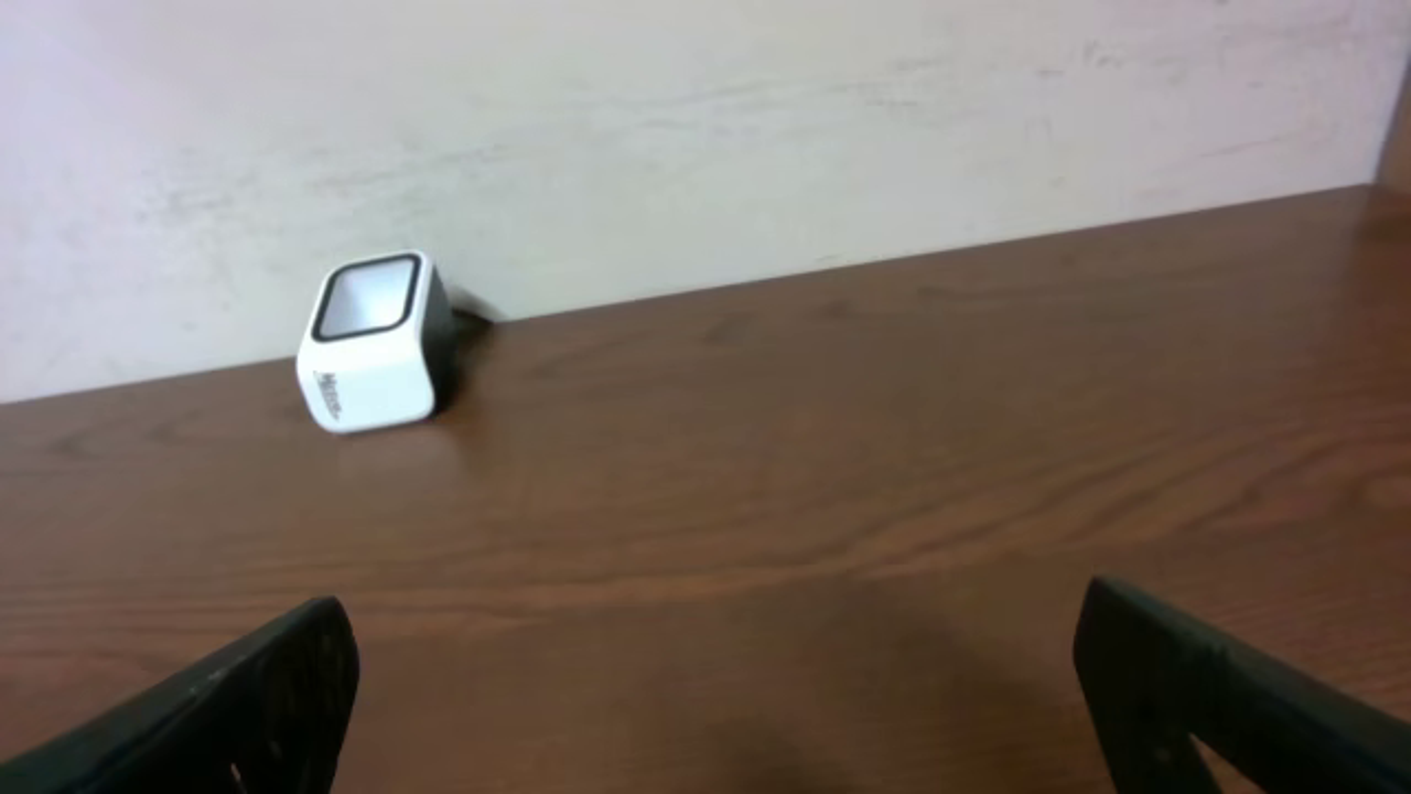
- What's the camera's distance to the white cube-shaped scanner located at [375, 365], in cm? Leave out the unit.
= 46.6
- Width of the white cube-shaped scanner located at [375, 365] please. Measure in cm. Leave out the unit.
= 11.2
